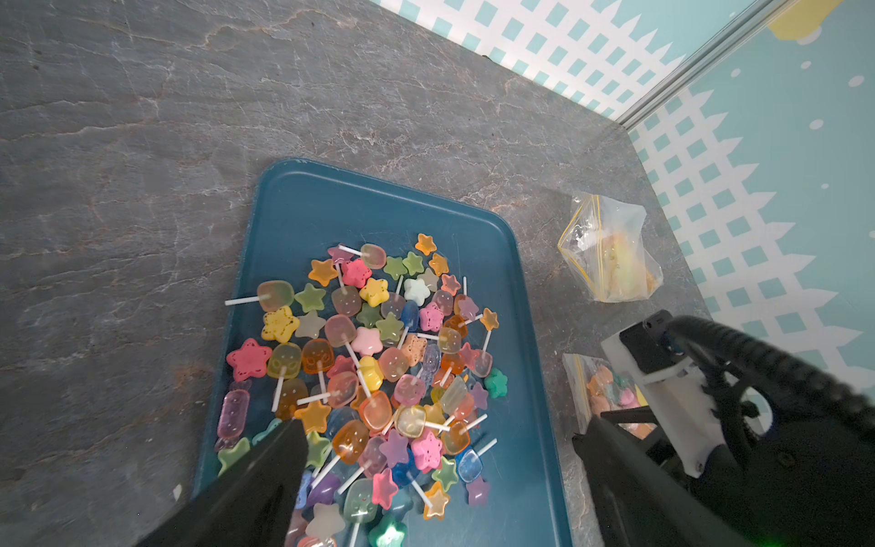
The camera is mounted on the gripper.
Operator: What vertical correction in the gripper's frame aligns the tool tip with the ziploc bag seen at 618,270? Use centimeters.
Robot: down 12.2 cm
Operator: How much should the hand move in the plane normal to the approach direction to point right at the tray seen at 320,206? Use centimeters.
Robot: left 10.5 cm, up 1.1 cm
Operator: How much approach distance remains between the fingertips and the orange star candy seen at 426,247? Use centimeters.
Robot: 21.1 cm
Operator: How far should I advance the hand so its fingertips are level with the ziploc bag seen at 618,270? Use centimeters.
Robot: 33.4 cm
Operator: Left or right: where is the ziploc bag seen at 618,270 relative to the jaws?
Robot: right
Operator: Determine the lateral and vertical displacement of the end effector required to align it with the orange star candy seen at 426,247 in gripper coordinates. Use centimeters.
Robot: left 1.4 cm, down 3.3 cm
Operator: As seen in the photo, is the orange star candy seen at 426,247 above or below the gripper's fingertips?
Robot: above
